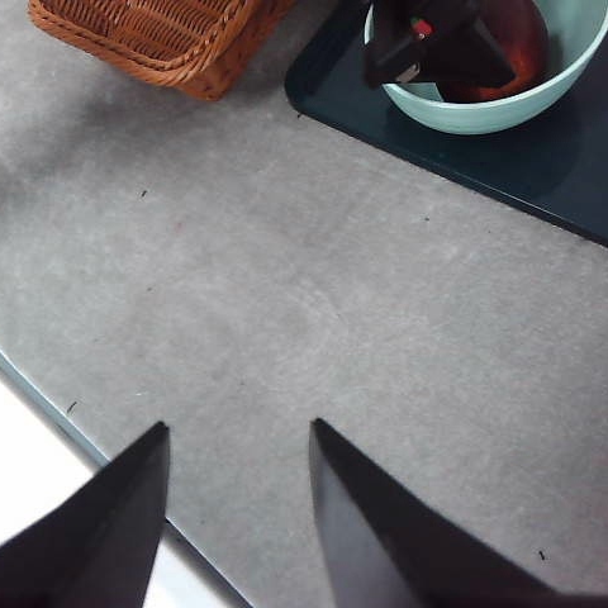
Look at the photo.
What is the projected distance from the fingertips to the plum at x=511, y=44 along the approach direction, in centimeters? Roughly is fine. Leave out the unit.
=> 22
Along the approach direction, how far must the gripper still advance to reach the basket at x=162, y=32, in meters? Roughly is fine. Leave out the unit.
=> 0.39
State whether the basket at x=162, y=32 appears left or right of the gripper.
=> left
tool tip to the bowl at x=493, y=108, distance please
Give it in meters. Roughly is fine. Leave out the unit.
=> 0.24
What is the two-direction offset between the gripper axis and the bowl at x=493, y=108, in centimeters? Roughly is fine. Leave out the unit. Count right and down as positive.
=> (13, -6)
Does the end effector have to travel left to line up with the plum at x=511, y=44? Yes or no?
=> no
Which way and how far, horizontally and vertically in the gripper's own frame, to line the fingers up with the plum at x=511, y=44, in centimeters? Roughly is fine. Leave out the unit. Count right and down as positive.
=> (14, -9)
